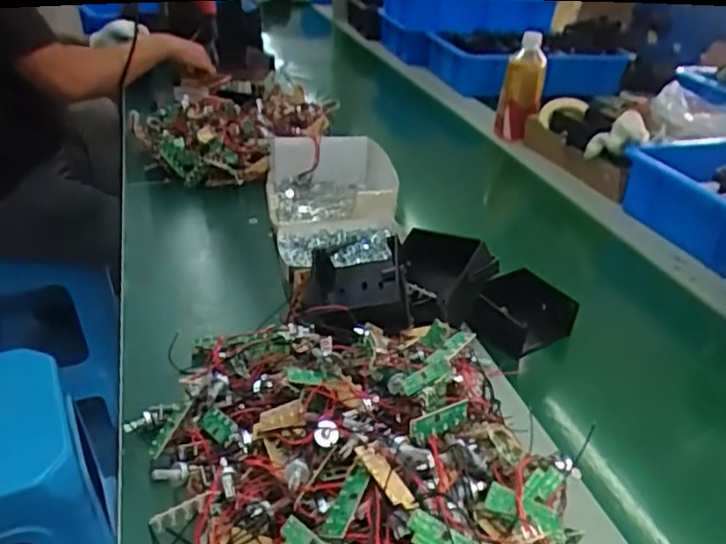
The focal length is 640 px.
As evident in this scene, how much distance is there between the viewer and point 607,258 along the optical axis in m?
0.985

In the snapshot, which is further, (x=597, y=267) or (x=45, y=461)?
(x=597, y=267)

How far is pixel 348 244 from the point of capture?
30.08 inches

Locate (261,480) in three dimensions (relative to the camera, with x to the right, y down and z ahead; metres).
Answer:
(-0.068, 0.138, 0.423)

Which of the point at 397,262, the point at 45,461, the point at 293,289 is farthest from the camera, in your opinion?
the point at 45,461

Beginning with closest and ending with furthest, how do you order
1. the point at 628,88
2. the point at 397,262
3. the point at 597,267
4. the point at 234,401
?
the point at 234,401, the point at 397,262, the point at 597,267, the point at 628,88

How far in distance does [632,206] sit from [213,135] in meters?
0.615

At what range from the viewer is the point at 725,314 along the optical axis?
0.712m

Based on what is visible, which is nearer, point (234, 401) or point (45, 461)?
point (234, 401)

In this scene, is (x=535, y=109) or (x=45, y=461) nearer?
(x=45, y=461)

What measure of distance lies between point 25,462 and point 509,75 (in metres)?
0.968

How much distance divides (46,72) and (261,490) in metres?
0.859

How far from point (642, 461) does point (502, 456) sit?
0.474 metres

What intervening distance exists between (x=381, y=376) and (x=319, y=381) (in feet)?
0.164

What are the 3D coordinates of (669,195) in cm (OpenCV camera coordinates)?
(40.6, -10.2, 84.7)

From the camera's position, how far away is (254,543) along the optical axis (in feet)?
1.308

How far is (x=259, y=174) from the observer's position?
950 millimetres

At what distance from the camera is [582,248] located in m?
1.032

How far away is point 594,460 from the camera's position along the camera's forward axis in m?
0.520

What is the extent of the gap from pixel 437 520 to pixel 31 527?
2.224 feet

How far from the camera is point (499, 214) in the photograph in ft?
4.009

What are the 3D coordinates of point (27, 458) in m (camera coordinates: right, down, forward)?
(-0.428, 0.238, 0.814)

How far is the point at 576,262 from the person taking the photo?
1036mm
